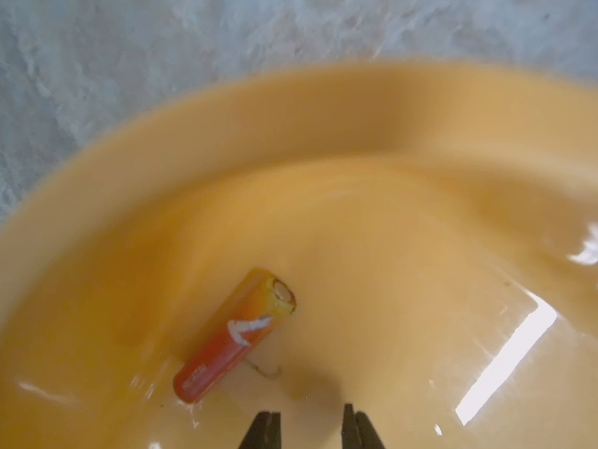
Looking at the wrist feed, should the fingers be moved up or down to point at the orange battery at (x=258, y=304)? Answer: Up
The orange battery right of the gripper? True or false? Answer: False
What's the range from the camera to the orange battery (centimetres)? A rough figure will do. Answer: 10 centimeters
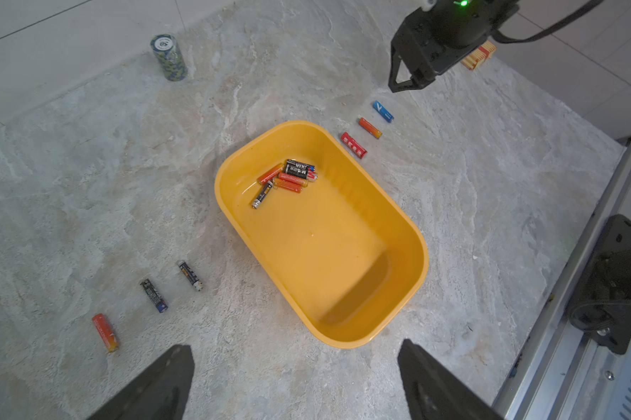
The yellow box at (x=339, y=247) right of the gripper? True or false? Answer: True
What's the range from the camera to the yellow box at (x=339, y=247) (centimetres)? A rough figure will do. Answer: 32 centimeters
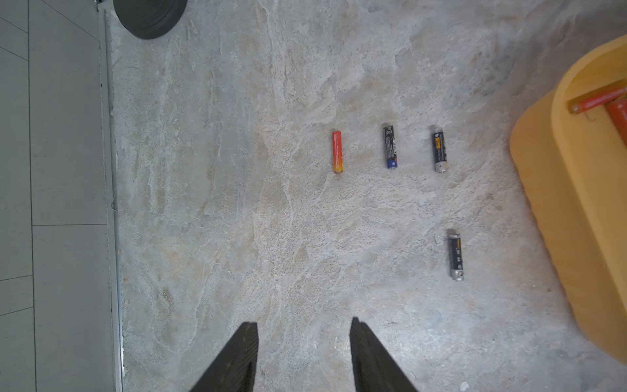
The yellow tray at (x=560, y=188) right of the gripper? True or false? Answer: True
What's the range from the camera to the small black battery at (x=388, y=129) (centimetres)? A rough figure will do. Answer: 23 centimeters
